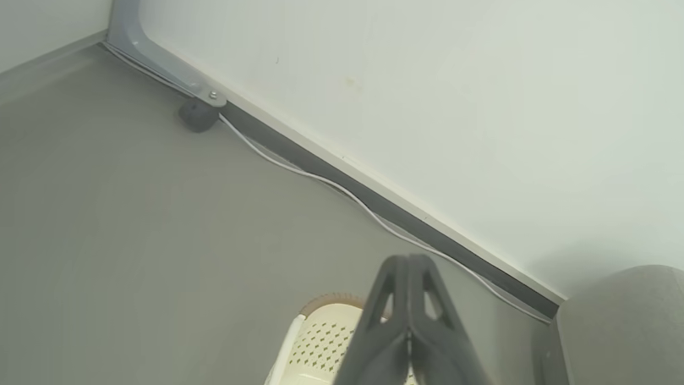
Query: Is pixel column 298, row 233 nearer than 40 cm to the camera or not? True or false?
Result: False
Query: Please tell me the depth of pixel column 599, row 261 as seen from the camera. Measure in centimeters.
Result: 81.9 cm
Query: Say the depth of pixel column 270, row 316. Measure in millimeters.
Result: 616 mm
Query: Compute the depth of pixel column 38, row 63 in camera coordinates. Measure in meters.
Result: 0.682 m
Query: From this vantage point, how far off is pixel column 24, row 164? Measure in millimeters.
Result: 626 mm
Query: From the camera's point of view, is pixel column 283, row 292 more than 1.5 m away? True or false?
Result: False
